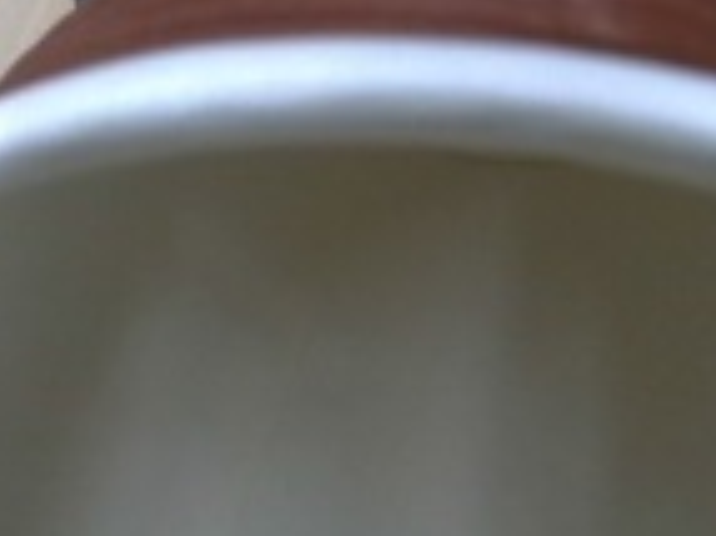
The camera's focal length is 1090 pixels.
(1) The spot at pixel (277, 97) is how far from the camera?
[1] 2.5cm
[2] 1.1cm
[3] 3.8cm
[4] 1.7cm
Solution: [3] 3.8cm
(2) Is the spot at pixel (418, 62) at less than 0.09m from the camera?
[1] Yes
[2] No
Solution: [1] Yes
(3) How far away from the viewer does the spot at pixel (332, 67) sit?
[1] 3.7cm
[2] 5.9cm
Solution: [1] 3.7cm
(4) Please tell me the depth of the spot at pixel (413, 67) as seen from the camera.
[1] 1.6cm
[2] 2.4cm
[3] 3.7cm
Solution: [3] 3.7cm
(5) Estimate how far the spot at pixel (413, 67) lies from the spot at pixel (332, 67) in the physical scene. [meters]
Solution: 0.003m.
